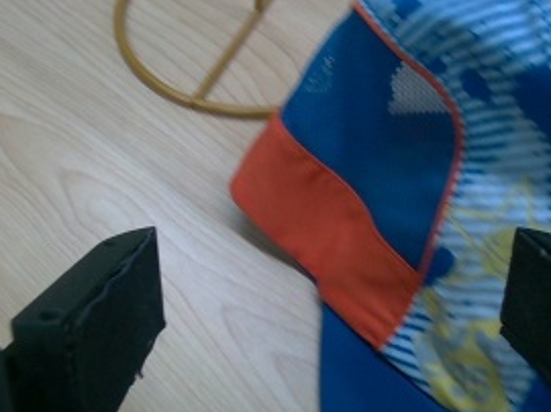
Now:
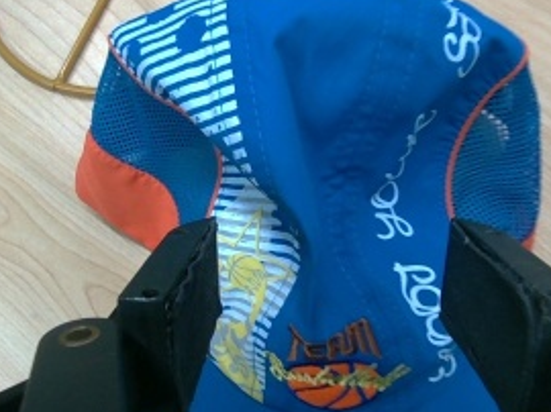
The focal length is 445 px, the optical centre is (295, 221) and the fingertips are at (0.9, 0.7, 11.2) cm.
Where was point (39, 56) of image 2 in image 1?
[174, 77]
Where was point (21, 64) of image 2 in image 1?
[157, 81]
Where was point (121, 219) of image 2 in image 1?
[280, 226]
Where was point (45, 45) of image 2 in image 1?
[181, 69]
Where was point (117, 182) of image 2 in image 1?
[292, 179]
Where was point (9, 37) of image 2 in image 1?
[143, 59]
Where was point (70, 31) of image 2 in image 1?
[206, 59]
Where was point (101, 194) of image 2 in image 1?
[264, 195]
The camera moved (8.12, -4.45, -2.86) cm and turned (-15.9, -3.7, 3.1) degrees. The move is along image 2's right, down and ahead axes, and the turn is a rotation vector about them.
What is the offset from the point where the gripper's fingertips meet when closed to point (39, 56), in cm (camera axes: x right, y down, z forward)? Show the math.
Same point in image 1: (174, 77)
Lens distortion: small
With the camera's turn undone = (174, 77) rotated by (15.9, 3.7, -3.1) degrees = (178, -66)
Disparity in x = 178 − 39 = 139 px
Pixels from centre = 178 − 295 = -117 px
Depth = (focal length × move right − pixels from centre × move ahead) ÷ disparity = (445 × 8.12 − (-117) × (-2.86)) ÷ 139 = (3613.4 − 334.62) ÷ 139 = 3278.78 ÷ 139 = 23.6 cm
Right of the camera ≈ -13.7 cm
Down from the camera ≈ -8.9 cm
Offset = (right, down, depth) − fingertips = (-13.7, -8.9, 23.6) − (0.9, 0.7, 11.2) = (-14.6, -9.6, 12.4) cm
Between the fingers? no
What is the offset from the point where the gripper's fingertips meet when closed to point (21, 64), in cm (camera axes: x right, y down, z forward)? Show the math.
Same point in image 1: (157, 81)
Lens distortion: small
With the camera's turn undone = (157, 81) rotated by (15.9, 3.7, -3.1) degrees = (160, -59)
Disparity in x = 160 − 21 = 139 px
Pixels from centre = 160 − 295 = -135 px
Depth = (focal length × move right − pixels from centre × move ahead) ÷ disparity = (445 × 8.12 − (-135) × (-2.86)) ÷ 139 = (3613.4 − 386.1) ÷ 139 = 3227.3 ÷ 139 = 23.2 cm
Right of the camera ≈ -14.4 cm
Down from the camera ≈ -8.3 cm
Offset = (right, down, depth) − fingertips = (-14.4, -8.3, 23.2) − (0.9, 0.7, 11.2) = (-15.3, -9.0, 12.0) cm
Between the fingers? no
